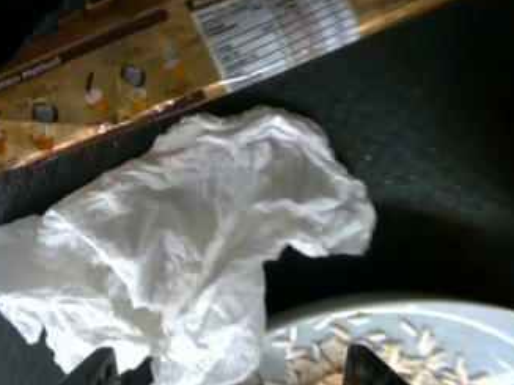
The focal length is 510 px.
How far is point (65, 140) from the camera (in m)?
0.10
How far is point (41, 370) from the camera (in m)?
0.16
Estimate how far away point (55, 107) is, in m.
0.10
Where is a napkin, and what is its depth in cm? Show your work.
Location: (124, 272)
Edge pixels: (46, 340), (350, 176)
Size in pixels = sqrt((350 - 46)^2 + (340 - 176)^2) = 345 px
Physical size ≈ 9.0 cm
Distance = focal length * physical size / size in pixels = 510 * 9.0 / 345 = 13.3 cm
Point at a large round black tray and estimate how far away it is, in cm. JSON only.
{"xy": [442, 102], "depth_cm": 14.1}
